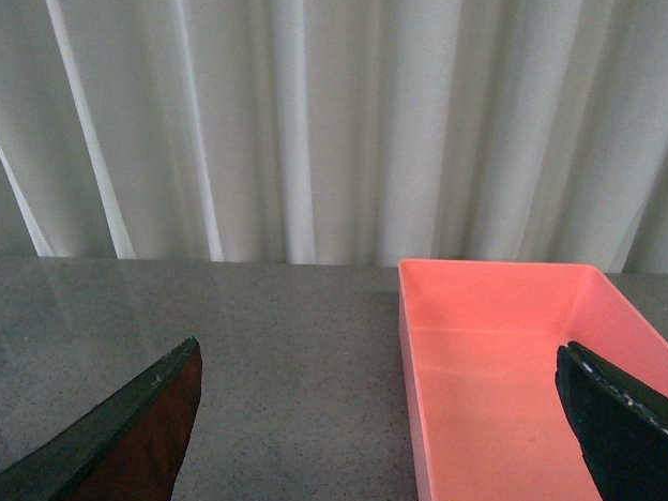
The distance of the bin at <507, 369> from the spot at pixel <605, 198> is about 33.6 cm.
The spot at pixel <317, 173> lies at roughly 64.1 cm from the camera.
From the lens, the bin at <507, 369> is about 50.0 cm away.
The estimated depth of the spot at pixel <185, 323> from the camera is 58.5 cm.
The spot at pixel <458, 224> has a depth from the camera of 73.3 cm.
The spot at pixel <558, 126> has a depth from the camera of 58.8 cm.
